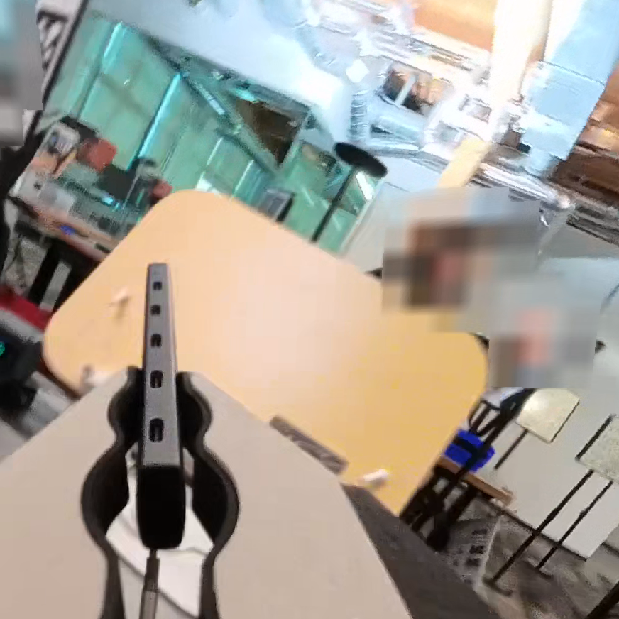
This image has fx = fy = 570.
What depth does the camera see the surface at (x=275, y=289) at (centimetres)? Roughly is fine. 54 cm.
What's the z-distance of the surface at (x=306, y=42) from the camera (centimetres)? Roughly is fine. It's 557 cm away.
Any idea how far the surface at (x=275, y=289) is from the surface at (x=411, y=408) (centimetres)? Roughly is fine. Approximately 16 cm.
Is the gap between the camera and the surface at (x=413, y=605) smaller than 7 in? yes
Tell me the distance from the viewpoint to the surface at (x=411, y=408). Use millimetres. It's about 487 mm away.
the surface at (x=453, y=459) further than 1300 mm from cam yes
